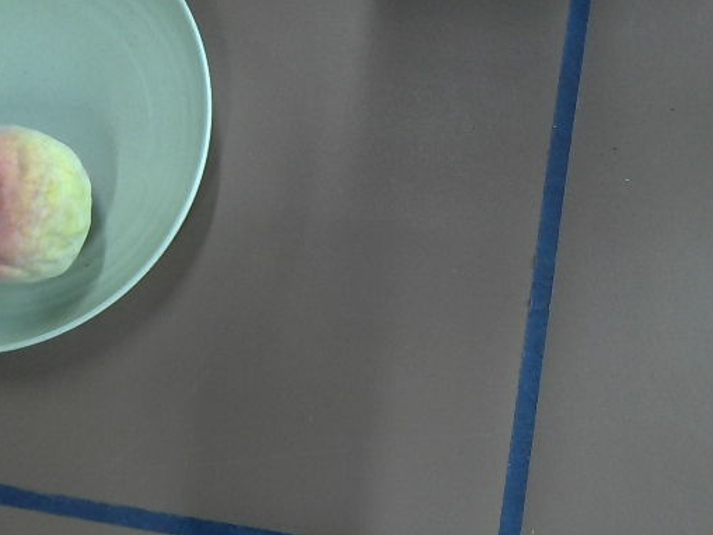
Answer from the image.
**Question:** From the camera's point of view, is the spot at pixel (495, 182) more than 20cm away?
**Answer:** Yes

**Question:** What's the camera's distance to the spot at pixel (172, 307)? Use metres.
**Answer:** 0.329m

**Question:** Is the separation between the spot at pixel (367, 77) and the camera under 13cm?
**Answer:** No

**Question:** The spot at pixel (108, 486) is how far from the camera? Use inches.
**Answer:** 12.7in

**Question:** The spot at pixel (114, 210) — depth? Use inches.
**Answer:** 12.8in

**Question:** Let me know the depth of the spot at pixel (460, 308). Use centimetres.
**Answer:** 31.9cm

